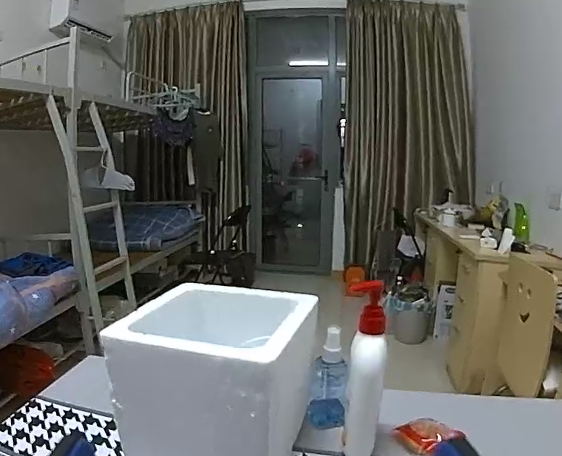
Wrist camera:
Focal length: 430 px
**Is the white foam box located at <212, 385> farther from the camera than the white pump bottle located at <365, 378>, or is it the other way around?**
The white pump bottle is deeper.

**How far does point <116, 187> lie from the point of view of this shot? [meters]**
Looks like 2.05 m.

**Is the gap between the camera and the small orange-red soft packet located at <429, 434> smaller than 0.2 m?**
no

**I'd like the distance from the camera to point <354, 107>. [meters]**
Somewhere near 3.73 m.

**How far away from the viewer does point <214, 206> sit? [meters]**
Roughly 4.01 m.

